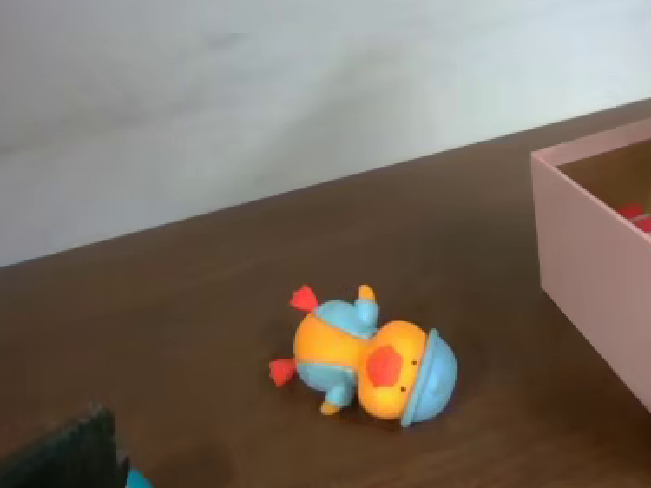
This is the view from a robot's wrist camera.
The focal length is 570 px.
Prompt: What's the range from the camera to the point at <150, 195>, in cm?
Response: 62.3 centimeters.

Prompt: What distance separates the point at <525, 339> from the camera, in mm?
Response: 340 millimeters.

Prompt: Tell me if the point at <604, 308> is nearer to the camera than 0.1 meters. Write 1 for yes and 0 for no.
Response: 0

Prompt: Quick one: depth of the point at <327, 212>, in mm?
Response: 562 millimeters.

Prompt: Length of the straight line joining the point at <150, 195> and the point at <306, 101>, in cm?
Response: 19.4 centimeters.

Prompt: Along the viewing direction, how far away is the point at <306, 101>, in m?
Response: 0.586 meters.

